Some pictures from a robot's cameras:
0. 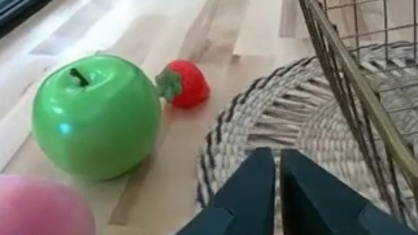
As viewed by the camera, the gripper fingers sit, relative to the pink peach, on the right.
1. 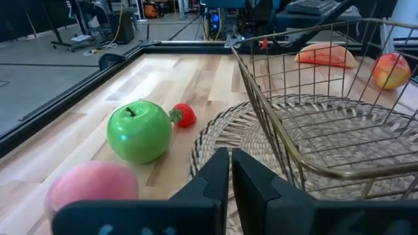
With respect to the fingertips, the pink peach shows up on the left side of the frame.
